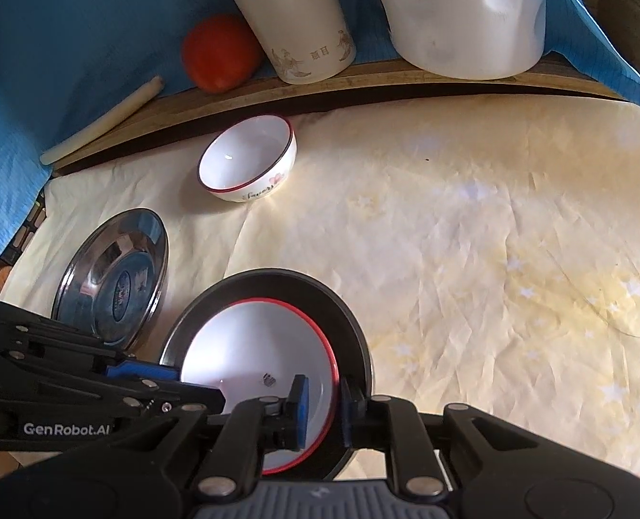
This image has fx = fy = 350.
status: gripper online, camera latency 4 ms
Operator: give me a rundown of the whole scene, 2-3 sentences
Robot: A black gripper is over a table covered in a wrinkled cream cloth, with a red-rimmed white dish sitting in a dark round pan between its jaws. A small red-rimmed bowl and a shiny metal dish or lid sit nearby. Behind them, a wooden ledge holds a pale stick, a round red object and two whitish containers against blue fabric.
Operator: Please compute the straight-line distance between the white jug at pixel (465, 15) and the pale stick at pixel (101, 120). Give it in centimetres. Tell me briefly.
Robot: I'd say 38.0 centimeters.
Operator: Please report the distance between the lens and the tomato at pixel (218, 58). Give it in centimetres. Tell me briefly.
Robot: Roughly 24.9 centimeters.
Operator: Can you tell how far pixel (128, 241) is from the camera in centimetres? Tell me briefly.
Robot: It's roughly 30.6 centimeters from the lens.
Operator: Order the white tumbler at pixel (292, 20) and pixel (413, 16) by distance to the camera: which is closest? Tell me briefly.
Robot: Looks like pixel (413, 16).
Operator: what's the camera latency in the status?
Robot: 4 ms
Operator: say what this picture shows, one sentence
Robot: A wrist-view shot of a black gripper working among bowls and round dishes on a cream-covered table, with a wooden ledge of items at the back.
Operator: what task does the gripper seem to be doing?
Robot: It seems to be picking up or placing a red-rimmed white dish at the dark round pan.
